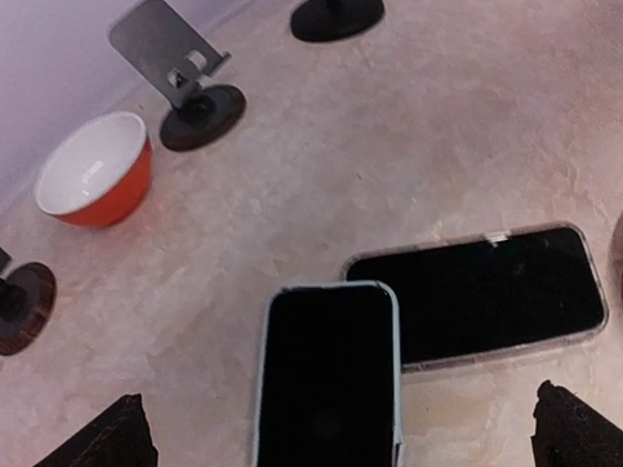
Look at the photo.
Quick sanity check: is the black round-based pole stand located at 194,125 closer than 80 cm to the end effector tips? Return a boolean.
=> True
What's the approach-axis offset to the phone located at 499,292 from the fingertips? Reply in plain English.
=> Looks like 13.1 cm.
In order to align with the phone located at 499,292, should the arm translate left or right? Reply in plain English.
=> Going by the photo, right.
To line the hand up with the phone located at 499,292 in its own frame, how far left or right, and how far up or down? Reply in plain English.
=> Aligning the claw with the phone located at 499,292 in the tool frame takes 9.1 cm to the right and 6.7 cm down.
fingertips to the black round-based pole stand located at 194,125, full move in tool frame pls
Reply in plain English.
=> Go 13.5 cm to the left, 3.6 cm down and 34.3 cm forward.
